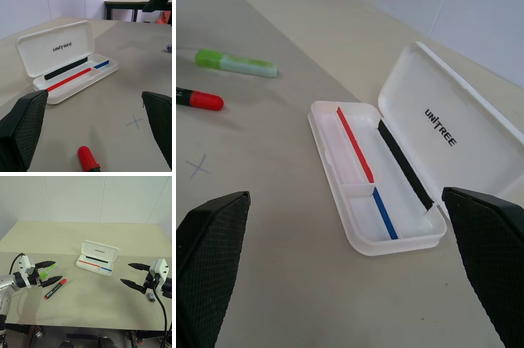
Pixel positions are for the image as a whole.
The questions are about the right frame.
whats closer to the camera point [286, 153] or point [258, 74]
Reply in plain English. Looking at point [286, 153] and point [258, 74], the camera sits closer to point [286, 153].
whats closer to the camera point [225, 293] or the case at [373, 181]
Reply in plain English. Looking at point [225, 293] and the case at [373, 181], the camera sits closer to point [225, 293].
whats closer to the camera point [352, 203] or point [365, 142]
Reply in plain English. Looking at point [352, 203] and point [365, 142], the camera sits closer to point [352, 203].
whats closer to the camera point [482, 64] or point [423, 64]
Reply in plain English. Looking at point [482, 64] and point [423, 64], the camera sits closer to point [423, 64].
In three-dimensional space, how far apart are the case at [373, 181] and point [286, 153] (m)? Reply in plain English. From the case at [373, 181] to point [286, 153] it is 0.087 meters.
